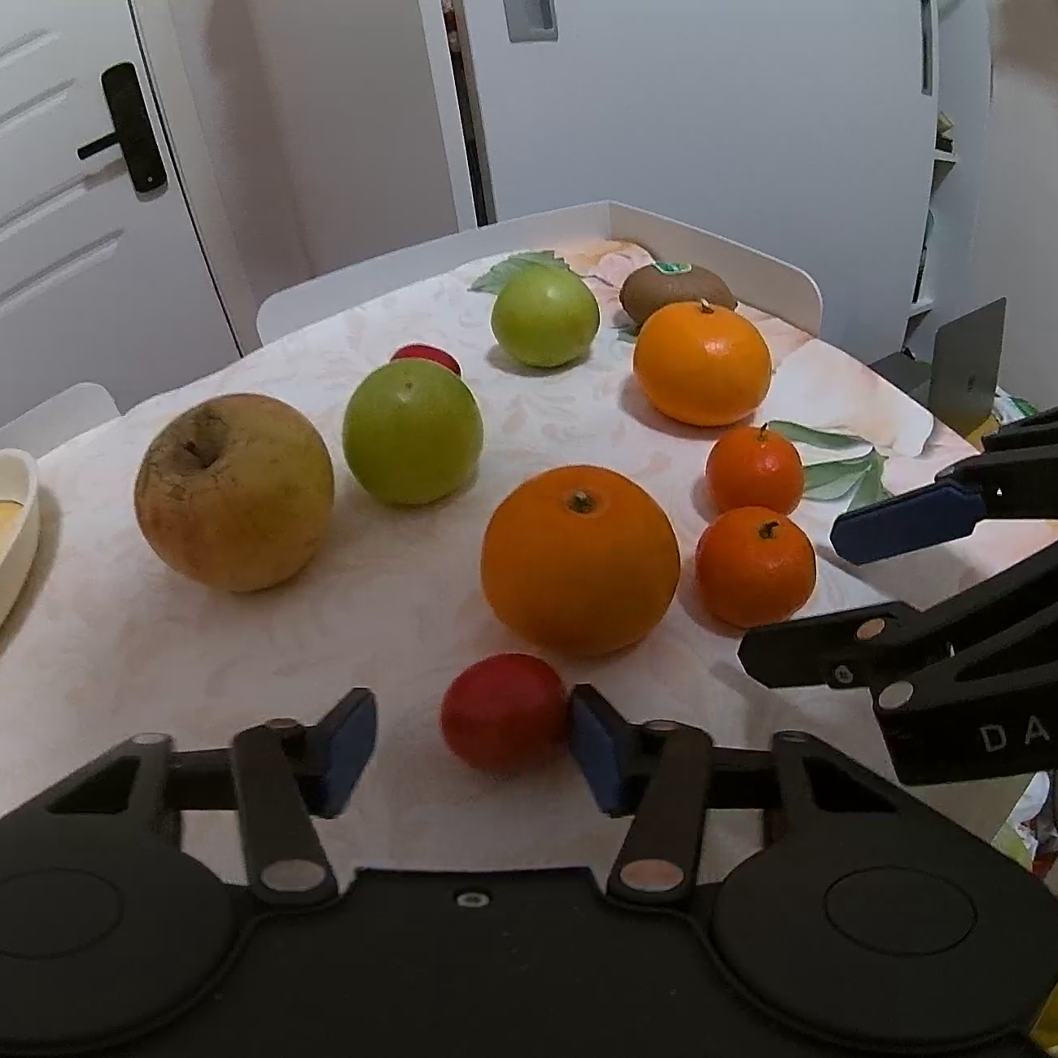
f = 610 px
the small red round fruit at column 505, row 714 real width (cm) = 3.3
